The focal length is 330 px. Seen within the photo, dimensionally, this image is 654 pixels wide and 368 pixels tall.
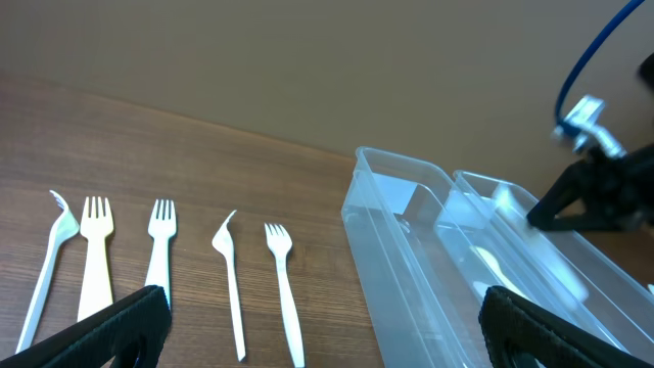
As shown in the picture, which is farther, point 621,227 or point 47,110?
point 47,110

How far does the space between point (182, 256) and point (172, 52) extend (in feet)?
1.208

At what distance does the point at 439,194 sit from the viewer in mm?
456

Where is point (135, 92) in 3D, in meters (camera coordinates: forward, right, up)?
(0.558, -0.326, 0.157)

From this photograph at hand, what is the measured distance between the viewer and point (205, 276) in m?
0.310

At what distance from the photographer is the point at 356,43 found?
549mm

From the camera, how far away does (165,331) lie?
0.310 feet

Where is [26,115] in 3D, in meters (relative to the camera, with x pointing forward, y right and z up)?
(0.436, -0.400, 0.093)

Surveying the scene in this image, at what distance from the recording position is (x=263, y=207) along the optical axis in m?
0.430

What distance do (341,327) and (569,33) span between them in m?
0.627

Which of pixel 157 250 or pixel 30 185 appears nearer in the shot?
pixel 157 250

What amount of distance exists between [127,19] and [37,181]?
11.53 inches

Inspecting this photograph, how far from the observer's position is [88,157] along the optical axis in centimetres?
40.3

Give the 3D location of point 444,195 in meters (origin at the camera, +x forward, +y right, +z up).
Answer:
(0.449, 0.158, -0.015)

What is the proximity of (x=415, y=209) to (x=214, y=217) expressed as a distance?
0.287 meters

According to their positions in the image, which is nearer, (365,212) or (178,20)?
(365,212)

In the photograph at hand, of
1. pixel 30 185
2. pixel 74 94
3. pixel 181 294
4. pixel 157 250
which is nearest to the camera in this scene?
pixel 181 294

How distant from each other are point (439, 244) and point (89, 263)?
420 mm

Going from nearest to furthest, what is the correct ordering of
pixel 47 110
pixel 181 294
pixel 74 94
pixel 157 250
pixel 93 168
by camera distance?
pixel 181 294 < pixel 157 250 < pixel 93 168 < pixel 47 110 < pixel 74 94

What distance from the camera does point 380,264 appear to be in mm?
327

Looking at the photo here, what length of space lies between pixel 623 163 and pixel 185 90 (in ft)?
1.957

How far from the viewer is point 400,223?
0.498 meters

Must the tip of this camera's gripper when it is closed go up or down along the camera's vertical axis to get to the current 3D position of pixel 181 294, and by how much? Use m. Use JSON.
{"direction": "down", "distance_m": 0.061}

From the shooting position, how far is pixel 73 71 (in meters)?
0.530

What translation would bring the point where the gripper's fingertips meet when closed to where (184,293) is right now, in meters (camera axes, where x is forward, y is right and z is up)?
(0.191, -0.123, -0.061)

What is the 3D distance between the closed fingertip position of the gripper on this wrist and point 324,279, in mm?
269

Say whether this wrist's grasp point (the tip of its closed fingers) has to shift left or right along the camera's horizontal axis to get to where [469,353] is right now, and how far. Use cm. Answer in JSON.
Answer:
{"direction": "right", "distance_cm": 14.4}
